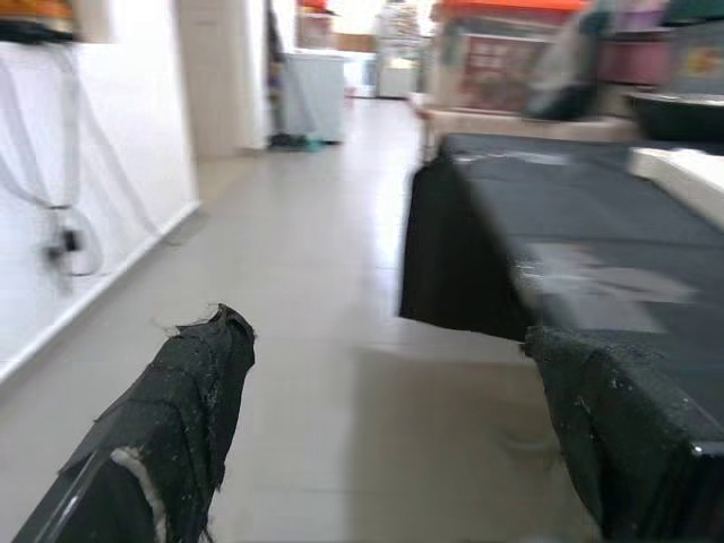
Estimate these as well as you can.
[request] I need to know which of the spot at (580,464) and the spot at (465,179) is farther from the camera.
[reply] spot at (465,179)
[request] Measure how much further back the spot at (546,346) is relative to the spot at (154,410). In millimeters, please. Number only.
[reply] 29
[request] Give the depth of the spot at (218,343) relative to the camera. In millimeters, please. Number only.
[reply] 85
